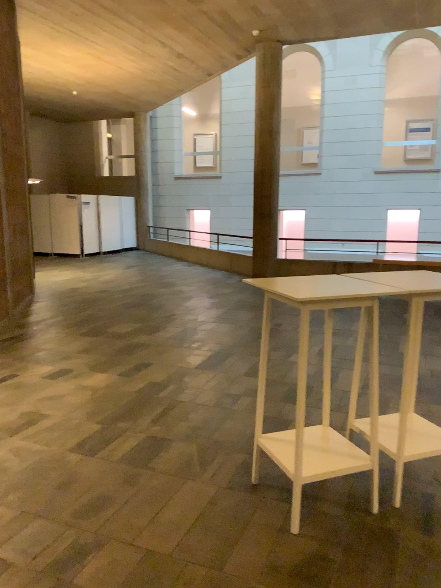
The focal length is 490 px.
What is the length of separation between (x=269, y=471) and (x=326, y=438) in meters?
0.39

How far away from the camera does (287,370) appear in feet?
15.1

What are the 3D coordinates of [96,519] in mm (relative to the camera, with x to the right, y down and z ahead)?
(-629, 1142, 2453)

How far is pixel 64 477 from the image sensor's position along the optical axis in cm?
282

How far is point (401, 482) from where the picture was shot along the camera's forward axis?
2.78 meters

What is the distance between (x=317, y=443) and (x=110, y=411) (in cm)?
176

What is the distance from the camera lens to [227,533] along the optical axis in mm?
2352

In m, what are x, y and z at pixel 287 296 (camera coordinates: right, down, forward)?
(0.31, 0.02, 2.31)

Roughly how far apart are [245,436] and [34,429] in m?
1.49

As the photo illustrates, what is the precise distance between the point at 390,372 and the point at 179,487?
7.81ft

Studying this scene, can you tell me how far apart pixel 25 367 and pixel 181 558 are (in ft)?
9.82

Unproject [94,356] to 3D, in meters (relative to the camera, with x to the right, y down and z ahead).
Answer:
(-1.30, 0.65, 4.97)

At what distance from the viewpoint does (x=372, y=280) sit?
2432 millimetres

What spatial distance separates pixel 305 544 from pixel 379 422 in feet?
2.53

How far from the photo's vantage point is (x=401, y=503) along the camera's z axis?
102 inches

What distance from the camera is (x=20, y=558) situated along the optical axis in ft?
7.19

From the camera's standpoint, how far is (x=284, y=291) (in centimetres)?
234

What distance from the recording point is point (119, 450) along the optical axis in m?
3.14
